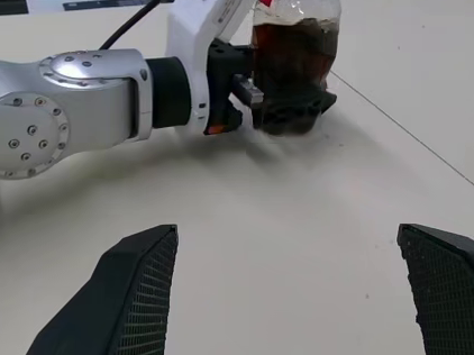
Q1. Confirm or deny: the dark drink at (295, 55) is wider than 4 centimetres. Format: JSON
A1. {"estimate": true}

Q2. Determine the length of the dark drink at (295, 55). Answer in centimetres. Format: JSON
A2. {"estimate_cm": 8.8}

